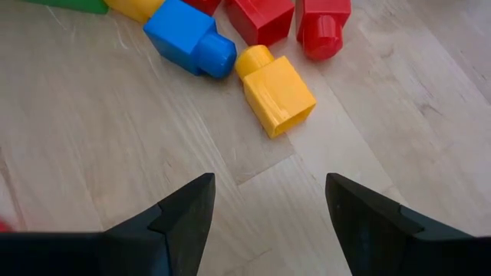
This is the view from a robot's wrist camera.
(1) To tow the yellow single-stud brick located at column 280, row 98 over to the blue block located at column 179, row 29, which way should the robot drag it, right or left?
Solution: left
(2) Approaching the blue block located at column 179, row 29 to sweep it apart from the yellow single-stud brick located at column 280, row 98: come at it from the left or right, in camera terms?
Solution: right
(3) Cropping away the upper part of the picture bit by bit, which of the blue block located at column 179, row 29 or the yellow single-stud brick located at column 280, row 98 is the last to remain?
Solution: the yellow single-stud brick
